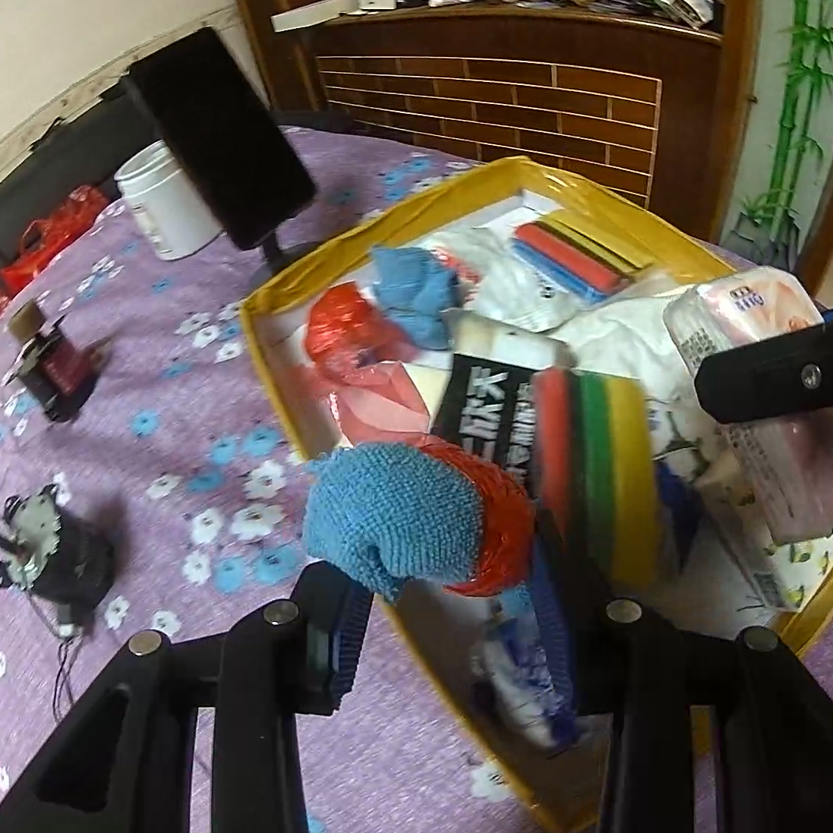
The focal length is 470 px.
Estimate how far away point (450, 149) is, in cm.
102.0
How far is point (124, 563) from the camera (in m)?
0.213
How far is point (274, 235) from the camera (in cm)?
32.4
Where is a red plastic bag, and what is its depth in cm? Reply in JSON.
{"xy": [67, 230], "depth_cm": 79.4}
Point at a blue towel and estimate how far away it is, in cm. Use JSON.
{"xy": [392, 514], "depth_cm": 9.0}
